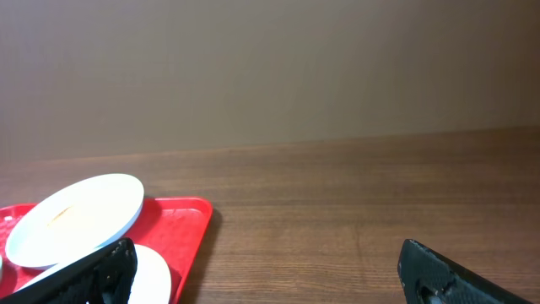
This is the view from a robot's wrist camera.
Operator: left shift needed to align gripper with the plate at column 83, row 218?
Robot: yes
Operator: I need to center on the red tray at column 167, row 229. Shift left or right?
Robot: left
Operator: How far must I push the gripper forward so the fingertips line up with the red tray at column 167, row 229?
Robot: 23.6cm
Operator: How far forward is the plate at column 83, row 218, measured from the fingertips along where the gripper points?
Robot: 27.0cm
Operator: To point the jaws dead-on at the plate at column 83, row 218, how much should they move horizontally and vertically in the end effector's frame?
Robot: left: 29.2cm and down: 20.2cm
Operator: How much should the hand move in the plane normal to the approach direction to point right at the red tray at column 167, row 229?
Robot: left: 14.5cm and down: 19.3cm
